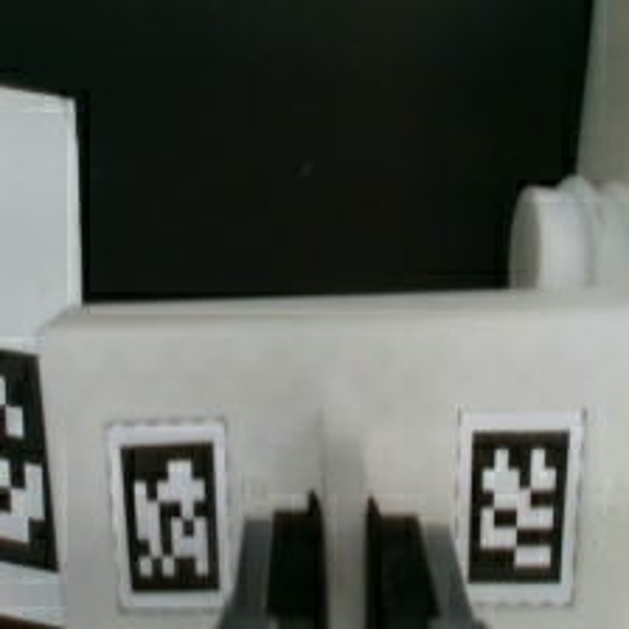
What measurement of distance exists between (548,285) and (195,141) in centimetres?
10.4

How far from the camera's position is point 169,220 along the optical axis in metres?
0.15

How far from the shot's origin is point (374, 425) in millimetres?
111

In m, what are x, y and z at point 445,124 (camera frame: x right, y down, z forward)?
(0.039, -0.032, 0.137)

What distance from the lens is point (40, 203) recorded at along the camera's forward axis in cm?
14.7

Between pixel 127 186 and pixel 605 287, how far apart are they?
137 mm

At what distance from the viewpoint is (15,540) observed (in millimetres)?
165

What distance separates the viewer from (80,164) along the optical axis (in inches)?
5.71

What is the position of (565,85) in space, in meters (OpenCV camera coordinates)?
(0.074, -0.038, 0.134)

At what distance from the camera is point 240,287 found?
0.15 meters

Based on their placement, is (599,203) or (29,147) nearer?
(599,203)

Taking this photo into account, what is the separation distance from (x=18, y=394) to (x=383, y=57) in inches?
5.56

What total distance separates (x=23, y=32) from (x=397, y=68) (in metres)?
0.12

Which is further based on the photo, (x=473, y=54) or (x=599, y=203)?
(x=473, y=54)

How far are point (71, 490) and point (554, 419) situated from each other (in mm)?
123

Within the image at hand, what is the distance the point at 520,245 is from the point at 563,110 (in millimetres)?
40

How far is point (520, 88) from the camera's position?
13.5cm

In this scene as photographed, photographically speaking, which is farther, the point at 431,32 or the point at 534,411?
the point at 431,32

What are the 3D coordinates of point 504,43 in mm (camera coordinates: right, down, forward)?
(55, -45, 133)

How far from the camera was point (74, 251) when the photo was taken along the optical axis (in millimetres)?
149

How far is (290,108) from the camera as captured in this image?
139 mm
